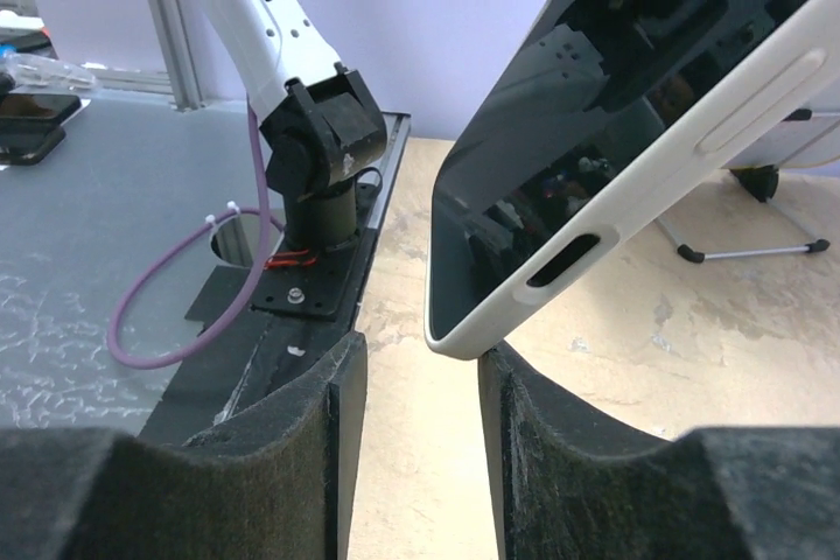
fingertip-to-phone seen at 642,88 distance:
4 in
